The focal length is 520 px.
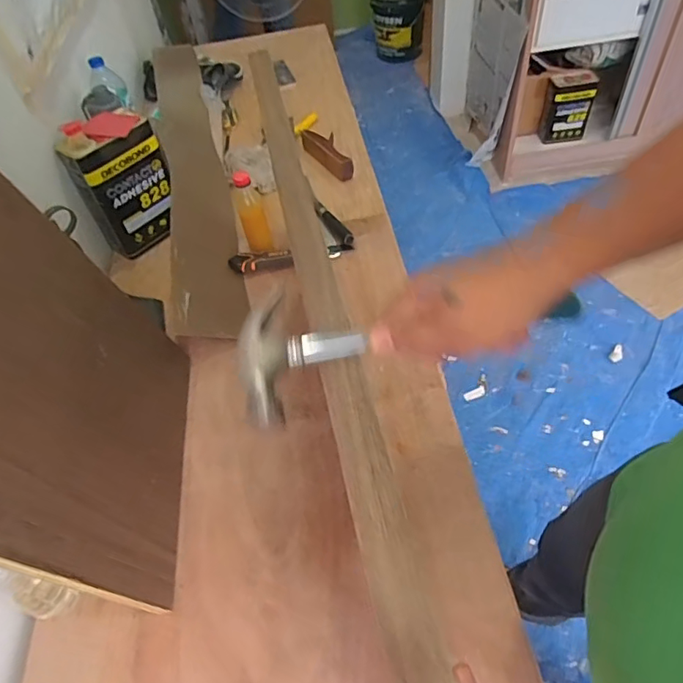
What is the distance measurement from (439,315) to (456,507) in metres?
0.443

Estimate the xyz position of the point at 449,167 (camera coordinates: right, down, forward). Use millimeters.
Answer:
(432, -695, 2085)

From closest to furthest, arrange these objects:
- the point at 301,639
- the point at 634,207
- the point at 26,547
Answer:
the point at 634,207 < the point at 26,547 < the point at 301,639

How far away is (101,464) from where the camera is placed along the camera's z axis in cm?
61.6

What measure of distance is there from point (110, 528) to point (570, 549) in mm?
626

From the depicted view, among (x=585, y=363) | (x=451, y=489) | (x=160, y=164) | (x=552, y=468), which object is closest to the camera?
(x=451, y=489)

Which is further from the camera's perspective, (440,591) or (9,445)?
(440,591)

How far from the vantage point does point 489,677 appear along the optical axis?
0.558m

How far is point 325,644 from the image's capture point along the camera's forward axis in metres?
0.603

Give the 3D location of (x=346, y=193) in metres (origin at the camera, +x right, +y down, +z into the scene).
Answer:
(0.012, -0.329, 1.164)

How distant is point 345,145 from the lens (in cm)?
124.5

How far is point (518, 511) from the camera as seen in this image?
125.8cm

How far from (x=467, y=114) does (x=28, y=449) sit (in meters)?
2.113

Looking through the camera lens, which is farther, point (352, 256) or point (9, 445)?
point (352, 256)

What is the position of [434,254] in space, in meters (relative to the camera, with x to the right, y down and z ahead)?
(0.327, -0.306, 1.842)

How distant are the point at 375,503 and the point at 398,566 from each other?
36mm

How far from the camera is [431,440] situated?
0.749 m

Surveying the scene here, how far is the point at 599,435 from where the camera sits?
1361 mm

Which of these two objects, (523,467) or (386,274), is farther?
(523,467)

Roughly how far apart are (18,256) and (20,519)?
0.950 feet

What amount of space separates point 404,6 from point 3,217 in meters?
2.475

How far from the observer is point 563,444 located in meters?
1.361

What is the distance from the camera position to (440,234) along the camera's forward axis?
74.19 inches
